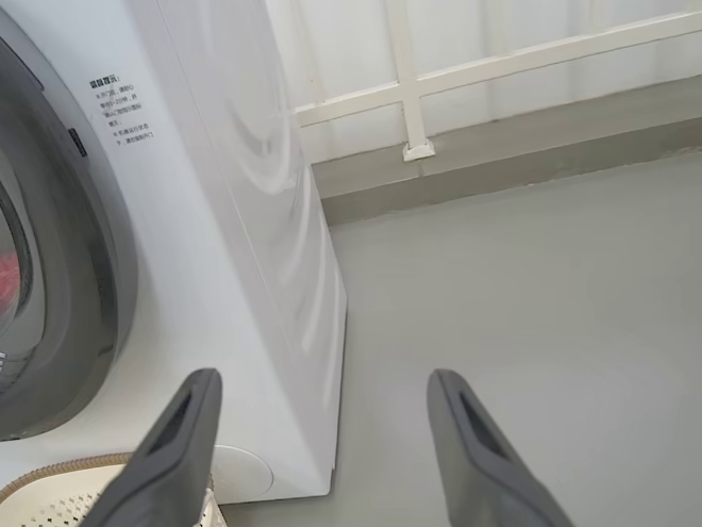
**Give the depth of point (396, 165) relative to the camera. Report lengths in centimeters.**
Roughly 137.6 cm.

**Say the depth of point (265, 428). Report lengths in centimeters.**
Roughly 54.5 cm.

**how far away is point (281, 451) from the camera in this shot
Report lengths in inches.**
Roughly 22.2 in.

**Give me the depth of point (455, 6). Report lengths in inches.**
Roughly 51.8 in.

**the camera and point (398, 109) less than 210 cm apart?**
Yep.

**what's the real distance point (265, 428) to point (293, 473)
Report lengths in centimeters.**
Roughly 8.2 cm.

